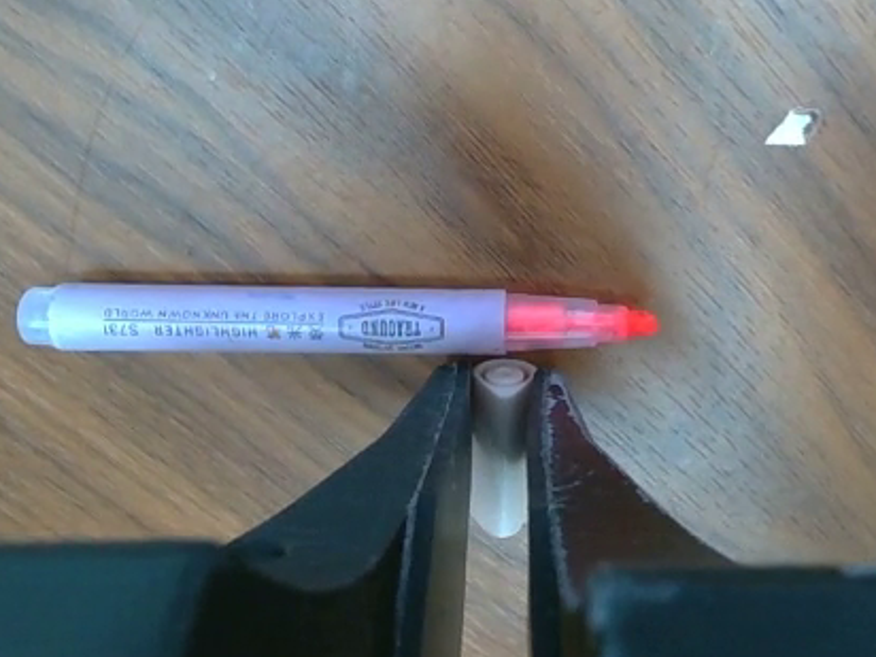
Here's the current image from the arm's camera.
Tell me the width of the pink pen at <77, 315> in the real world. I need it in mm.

~11 mm.

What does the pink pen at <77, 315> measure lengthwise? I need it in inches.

~4 in.

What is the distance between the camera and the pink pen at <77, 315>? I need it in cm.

~13 cm.

